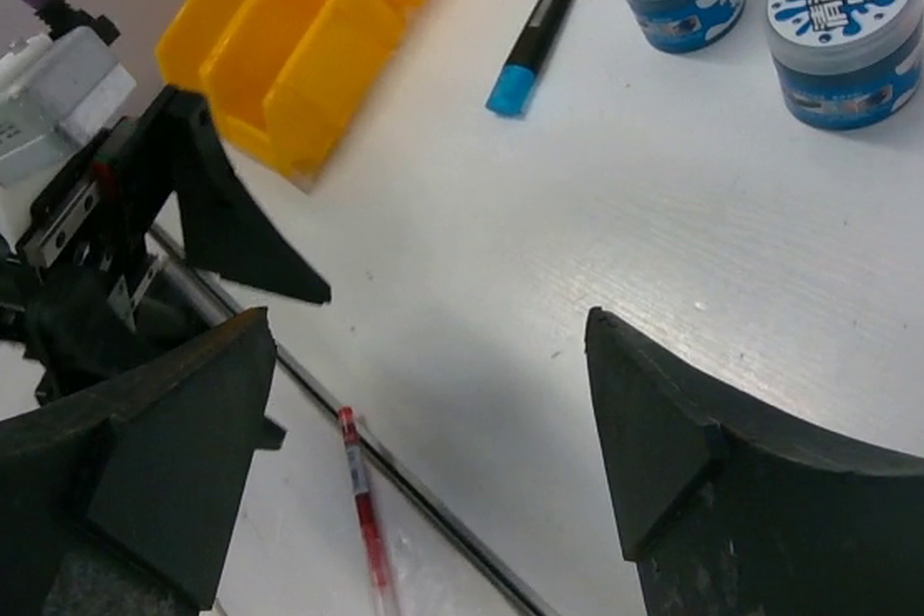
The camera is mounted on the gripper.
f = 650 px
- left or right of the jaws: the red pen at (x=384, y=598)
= left
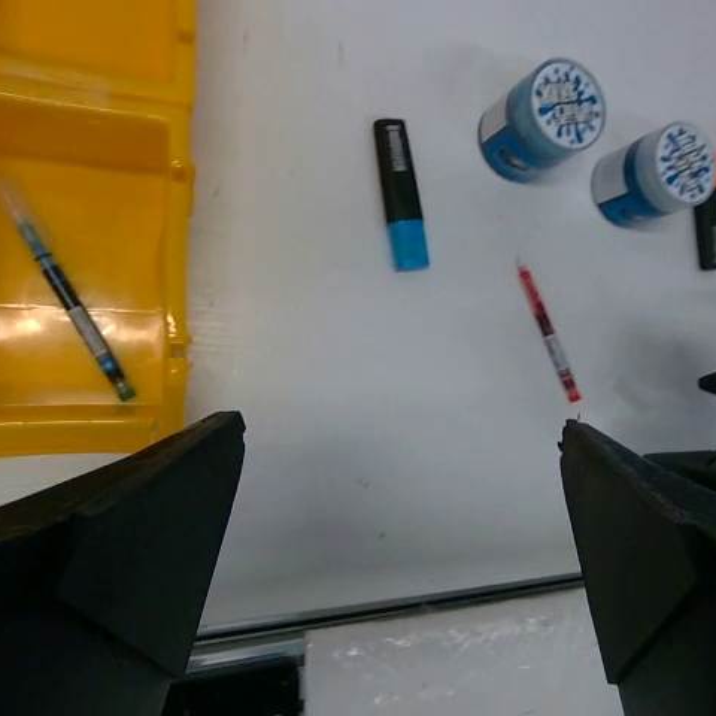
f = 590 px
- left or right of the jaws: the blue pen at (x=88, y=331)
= left
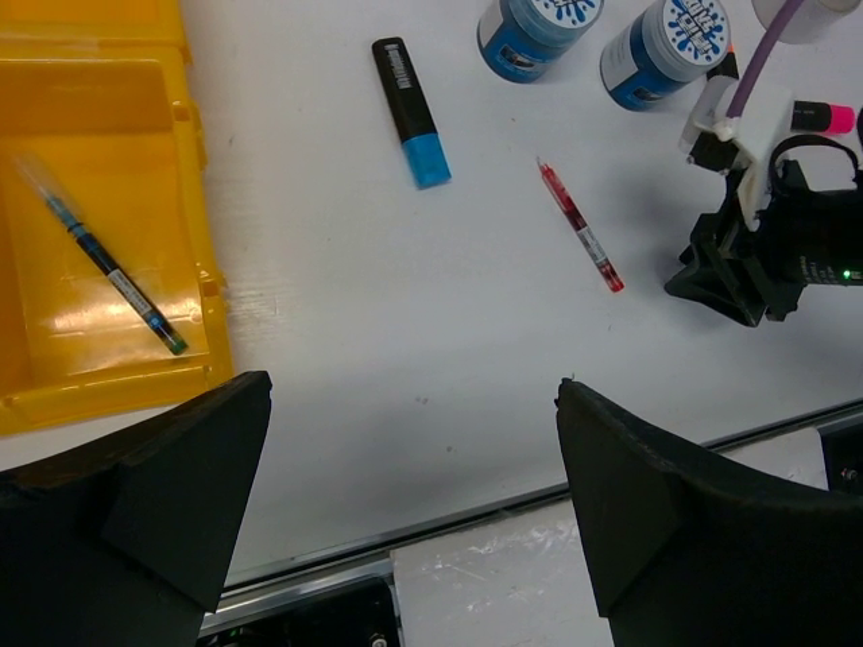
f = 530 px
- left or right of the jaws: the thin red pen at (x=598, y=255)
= right
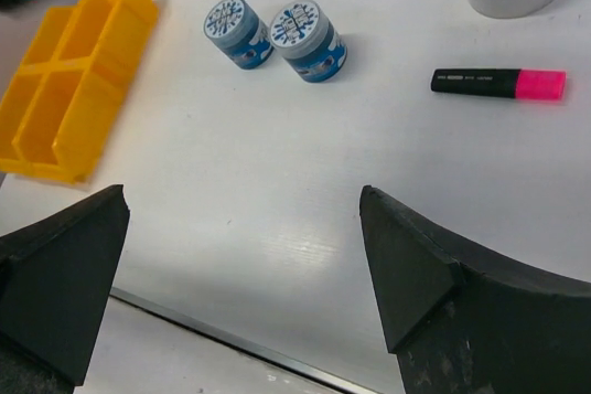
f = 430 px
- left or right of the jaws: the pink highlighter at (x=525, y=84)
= right
